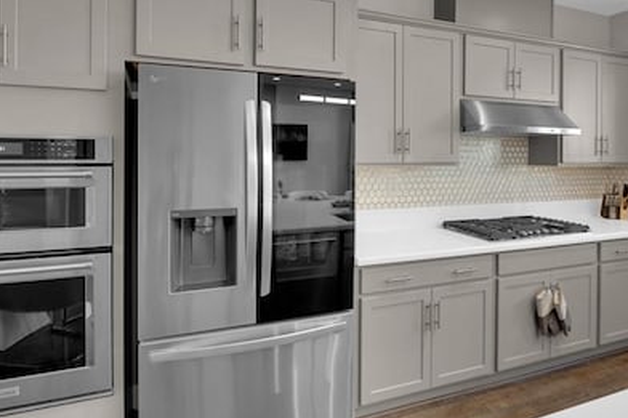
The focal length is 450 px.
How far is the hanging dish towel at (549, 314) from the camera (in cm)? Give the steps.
Endpoints: (552, 284), (552, 337)
Real span ≈ 33.1 cm
Apparent span = 337 − 284 = 53 px
Depth = focal length × real span / apparent span = 450 × 33.1 / 53 = 281.0 cm
